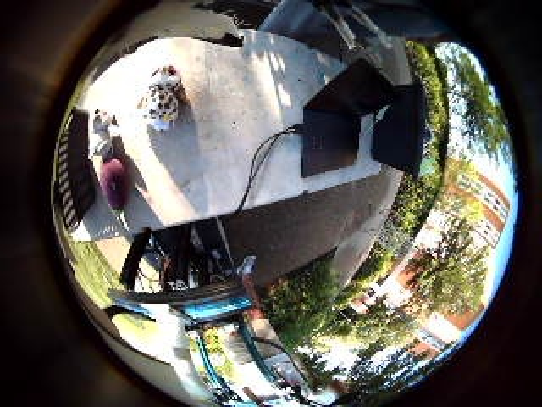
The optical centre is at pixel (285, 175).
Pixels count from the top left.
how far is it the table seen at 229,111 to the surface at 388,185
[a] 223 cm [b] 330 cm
[b]
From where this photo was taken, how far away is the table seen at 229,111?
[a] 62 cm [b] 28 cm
[b]
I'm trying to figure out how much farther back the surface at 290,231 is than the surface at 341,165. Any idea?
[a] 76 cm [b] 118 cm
[a]
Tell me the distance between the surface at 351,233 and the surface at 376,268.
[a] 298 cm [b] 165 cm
[a]
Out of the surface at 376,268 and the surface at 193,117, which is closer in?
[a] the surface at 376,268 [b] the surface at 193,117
[b]
